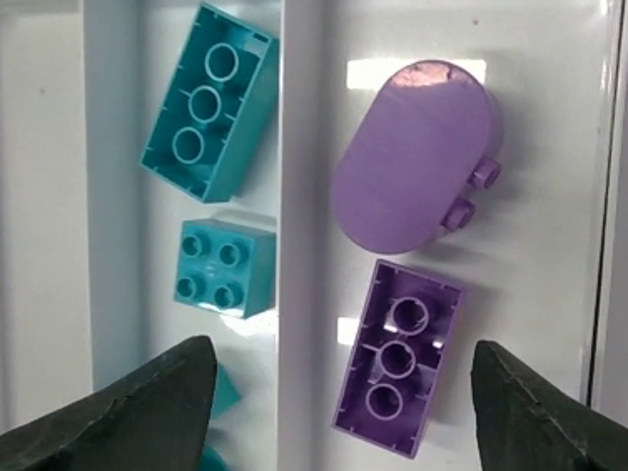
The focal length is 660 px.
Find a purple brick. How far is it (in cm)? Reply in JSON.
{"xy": [411, 304], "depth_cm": 22.8}
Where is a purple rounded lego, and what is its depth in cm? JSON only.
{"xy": [423, 146], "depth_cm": 20.3}
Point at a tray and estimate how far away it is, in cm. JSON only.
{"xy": [37, 62], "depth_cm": 28.1}
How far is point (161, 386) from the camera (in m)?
0.11
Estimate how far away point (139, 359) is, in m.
0.28
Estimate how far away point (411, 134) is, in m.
0.20
